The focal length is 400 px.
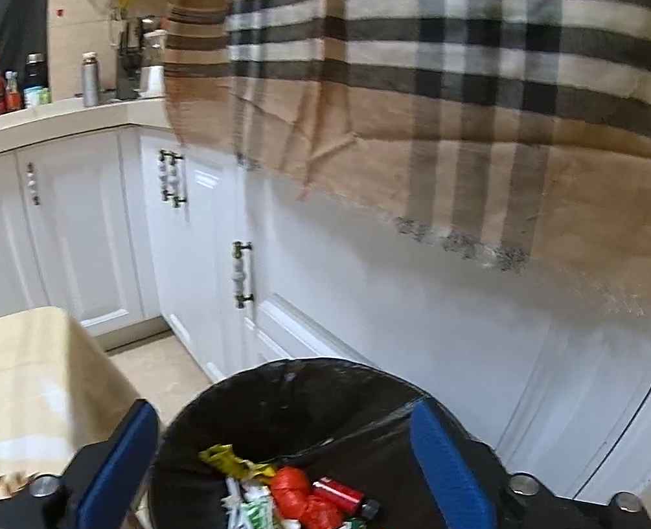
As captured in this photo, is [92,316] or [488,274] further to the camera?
[92,316]

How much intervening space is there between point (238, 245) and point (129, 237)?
656 mm

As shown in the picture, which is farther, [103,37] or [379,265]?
[103,37]

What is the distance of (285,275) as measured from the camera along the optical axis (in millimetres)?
567

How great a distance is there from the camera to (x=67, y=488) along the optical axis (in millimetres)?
61

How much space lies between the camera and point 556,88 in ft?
0.635

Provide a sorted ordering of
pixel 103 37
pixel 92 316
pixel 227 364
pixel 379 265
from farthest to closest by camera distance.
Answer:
pixel 103 37, pixel 92 316, pixel 227 364, pixel 379 265

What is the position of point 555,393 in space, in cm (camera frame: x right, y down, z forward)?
(19.6, 10.2, 28.2)

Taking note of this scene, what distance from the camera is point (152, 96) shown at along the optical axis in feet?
3.620

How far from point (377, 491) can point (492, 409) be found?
137 millimetres

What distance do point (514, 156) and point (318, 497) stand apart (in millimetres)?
343

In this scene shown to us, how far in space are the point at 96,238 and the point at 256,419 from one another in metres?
0.895

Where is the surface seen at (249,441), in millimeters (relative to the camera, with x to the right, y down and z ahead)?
(-77, 183, 380)

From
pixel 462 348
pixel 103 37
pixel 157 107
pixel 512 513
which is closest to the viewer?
pixel 512 513

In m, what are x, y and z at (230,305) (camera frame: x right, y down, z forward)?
(-0.183, 0.079, 0.750)

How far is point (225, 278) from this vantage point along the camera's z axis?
73.8 centimetres

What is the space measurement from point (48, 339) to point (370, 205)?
0.299 metres

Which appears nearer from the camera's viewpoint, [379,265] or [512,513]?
[512,513]

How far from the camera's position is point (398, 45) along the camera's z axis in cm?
26.1

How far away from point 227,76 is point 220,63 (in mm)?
27

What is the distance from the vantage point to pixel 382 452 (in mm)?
354

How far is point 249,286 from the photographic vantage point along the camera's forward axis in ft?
2.118

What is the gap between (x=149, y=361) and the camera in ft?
3.805
